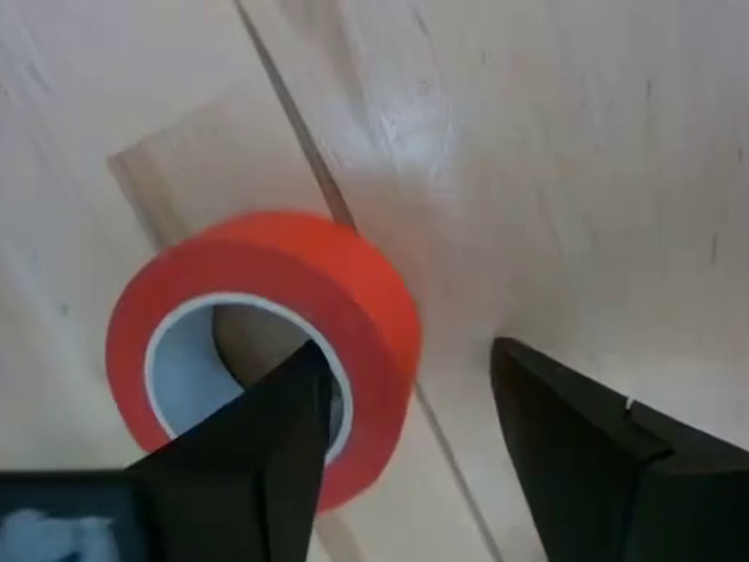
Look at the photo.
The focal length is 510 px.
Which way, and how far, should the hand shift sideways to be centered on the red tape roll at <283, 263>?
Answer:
left 27 mm
